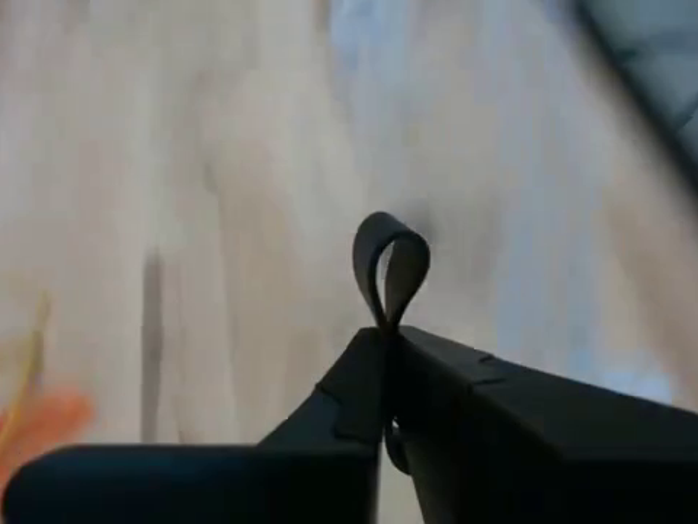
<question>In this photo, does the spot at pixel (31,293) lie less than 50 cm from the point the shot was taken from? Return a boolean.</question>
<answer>true</answer>
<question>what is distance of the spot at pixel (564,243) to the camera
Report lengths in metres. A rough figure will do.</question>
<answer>0.30 m from the camera.</answer>
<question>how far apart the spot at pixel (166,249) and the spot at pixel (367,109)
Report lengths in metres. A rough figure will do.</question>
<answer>They're about 0.17 m apart.</answer>
